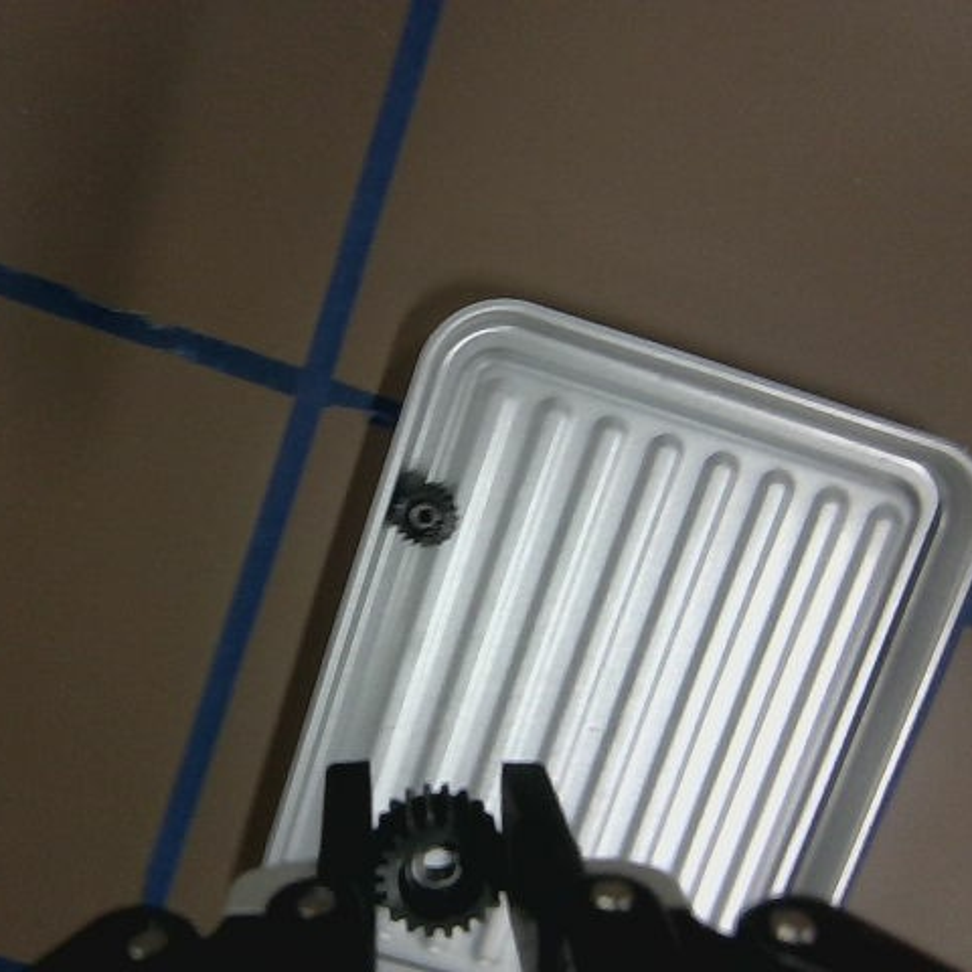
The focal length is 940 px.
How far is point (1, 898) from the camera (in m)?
0.340
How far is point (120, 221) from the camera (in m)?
0.304
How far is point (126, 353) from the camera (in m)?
0.311
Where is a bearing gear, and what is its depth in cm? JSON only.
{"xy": [436, 835], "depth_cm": 14.3}
